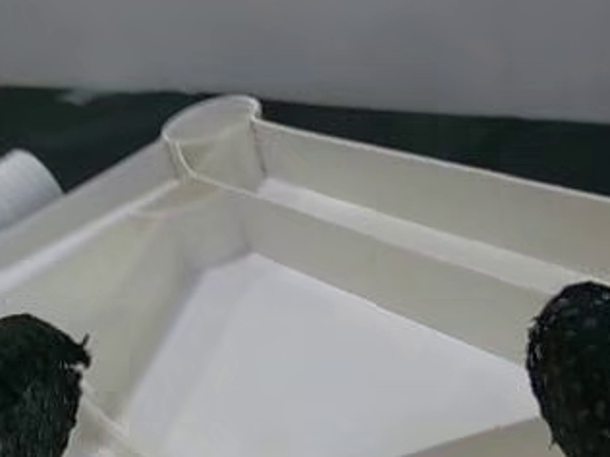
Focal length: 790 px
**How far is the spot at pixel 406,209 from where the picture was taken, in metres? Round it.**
0.31

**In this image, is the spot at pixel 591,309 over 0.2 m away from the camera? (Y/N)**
N

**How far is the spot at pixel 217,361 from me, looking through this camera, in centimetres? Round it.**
25

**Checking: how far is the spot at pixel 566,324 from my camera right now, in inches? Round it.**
4

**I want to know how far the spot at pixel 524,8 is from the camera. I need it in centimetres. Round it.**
42

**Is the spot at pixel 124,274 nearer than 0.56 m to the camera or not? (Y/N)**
Y

